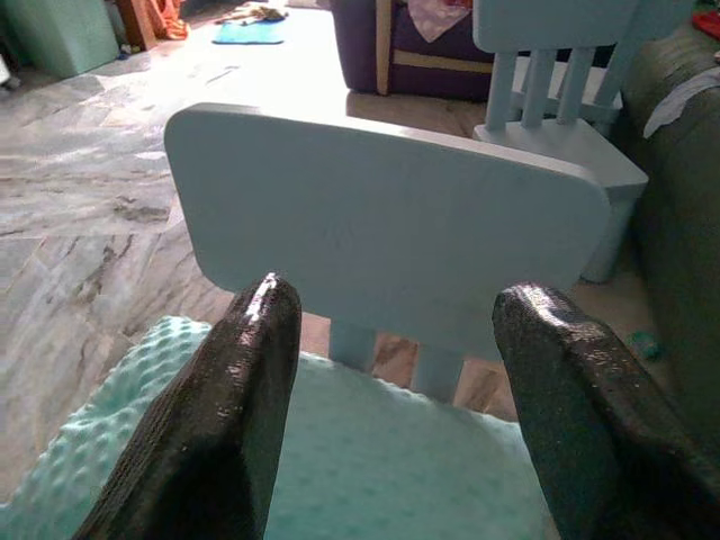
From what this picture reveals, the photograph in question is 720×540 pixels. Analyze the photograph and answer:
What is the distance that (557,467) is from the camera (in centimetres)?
7.6

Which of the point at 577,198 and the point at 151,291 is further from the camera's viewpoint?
the point at 151,291

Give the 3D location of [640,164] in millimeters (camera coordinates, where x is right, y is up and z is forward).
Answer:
(621, 226, 1022)

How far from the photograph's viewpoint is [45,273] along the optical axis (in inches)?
45.54

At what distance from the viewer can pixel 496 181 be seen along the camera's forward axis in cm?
32.4

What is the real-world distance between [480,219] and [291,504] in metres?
0.25

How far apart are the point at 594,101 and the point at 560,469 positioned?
4.246ft

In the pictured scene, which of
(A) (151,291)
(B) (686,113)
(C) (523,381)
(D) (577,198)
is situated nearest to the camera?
(C) (523,381)

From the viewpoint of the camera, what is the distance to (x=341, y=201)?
375 millimetres

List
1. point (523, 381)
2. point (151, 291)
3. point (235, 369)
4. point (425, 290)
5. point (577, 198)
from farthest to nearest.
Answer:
point (151, 291) > point (425, 290) > point (577, 198) > point (523, 381) > point (235, 369)

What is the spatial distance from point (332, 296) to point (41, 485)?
0.28 metres

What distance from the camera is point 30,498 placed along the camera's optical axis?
371 mm

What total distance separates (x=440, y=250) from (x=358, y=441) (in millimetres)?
171

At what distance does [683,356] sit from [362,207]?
0.77m

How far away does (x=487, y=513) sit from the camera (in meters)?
0.34

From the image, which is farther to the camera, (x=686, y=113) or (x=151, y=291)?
(x=151, y=291)

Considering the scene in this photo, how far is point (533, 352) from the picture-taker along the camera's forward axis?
0.08 m

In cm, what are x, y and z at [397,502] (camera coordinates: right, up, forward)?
(2.7, -17.6, 34.3)

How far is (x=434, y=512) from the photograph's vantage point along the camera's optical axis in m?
0.34

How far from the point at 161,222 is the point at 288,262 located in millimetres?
1003

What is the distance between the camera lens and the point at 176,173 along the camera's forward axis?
1.383ft

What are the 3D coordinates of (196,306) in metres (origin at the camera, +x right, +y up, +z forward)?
(-0.389, -0.095, 1.077)
